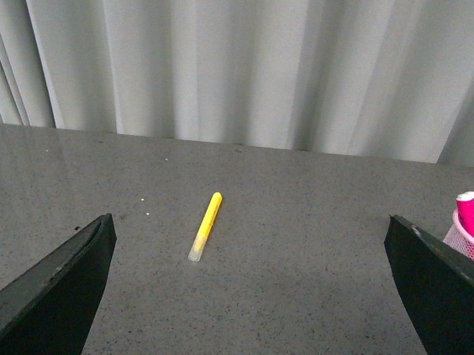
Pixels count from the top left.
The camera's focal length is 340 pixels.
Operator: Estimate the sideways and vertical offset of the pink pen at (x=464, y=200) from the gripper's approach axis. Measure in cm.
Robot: You'd move 26.5 cm right and 15.4 cm down.
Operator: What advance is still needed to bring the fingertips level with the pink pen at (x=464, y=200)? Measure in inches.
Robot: About 8.5 in, forward only.
